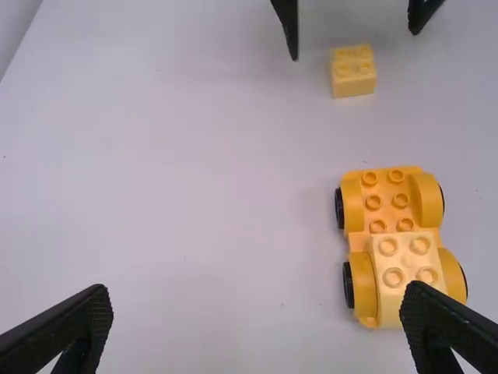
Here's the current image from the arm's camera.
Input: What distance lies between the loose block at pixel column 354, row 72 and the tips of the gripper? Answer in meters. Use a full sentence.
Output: Right now, the loose block at pixel column 354, row 72 is 0.204 meters from the gripper tips.
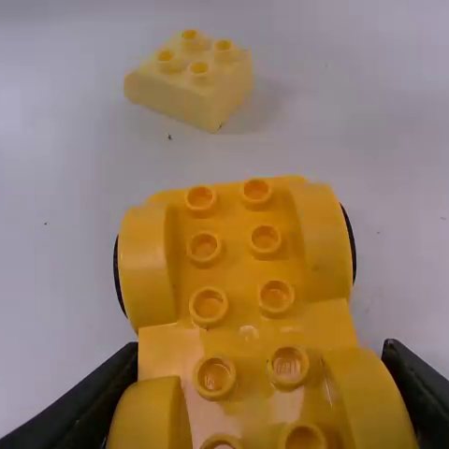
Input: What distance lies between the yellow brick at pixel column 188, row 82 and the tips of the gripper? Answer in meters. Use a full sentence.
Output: Right now, the yellow brick at pixel column 188, row 82 is 0.109 meters from the gripper tips.
